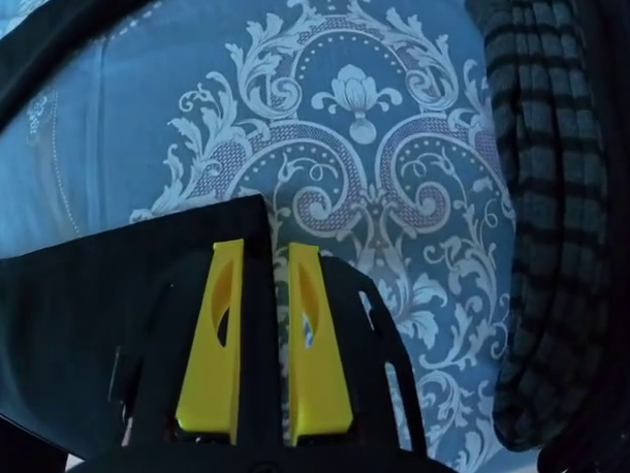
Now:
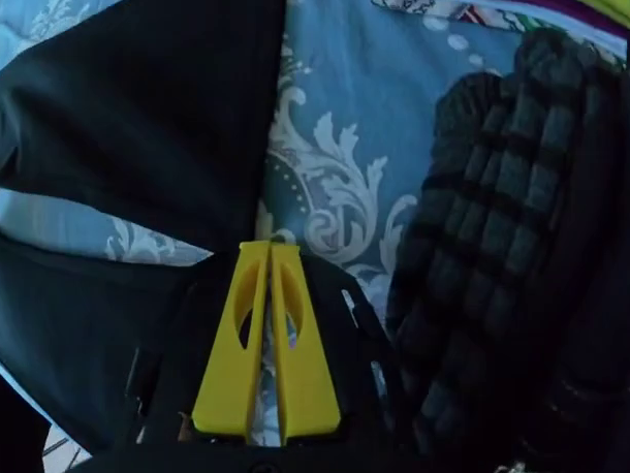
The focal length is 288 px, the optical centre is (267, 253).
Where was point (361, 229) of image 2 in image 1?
[448, 83]
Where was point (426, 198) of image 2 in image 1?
[494, 44]
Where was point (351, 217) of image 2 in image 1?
[437, 75]
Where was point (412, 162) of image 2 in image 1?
[463, 38]
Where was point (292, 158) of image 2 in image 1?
[375, 36]
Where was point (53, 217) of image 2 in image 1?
[73, 158]
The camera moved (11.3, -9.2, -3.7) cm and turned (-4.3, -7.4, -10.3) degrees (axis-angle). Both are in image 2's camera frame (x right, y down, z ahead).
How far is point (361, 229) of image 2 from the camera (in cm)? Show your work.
In image 1: (448, 83)
Lens distortion: too large to triangulate
Estimated depth ≈ 17.3 cm
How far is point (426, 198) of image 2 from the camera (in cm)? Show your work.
In image 1: (494, 44)
Lens distortion: too large to triangulate
Estimated depth ≈ 13.4 cm
